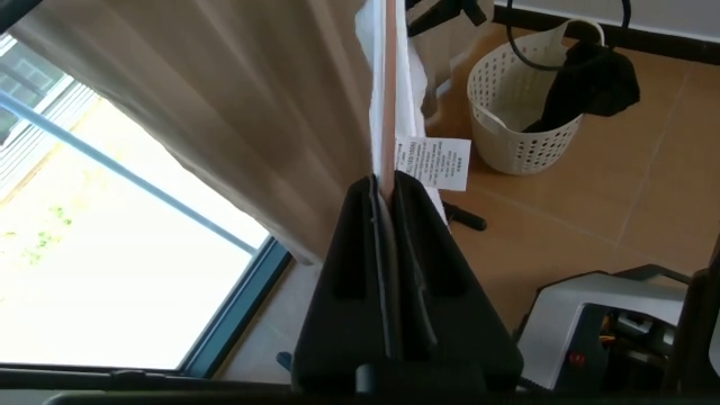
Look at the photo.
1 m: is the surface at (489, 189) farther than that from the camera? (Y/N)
Y
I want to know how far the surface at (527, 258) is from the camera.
121.0 cm
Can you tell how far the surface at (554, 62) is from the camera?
125.1 cm
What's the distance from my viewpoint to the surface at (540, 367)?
86.5 cm
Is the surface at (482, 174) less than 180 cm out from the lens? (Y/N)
Y
